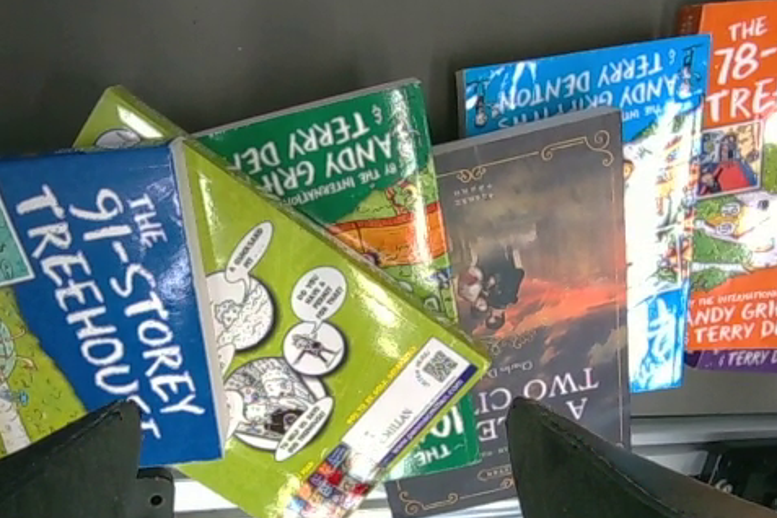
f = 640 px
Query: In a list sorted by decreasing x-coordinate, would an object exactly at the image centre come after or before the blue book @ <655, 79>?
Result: after
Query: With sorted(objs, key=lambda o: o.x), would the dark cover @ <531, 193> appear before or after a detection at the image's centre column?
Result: after
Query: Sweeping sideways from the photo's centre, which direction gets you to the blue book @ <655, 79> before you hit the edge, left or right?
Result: right
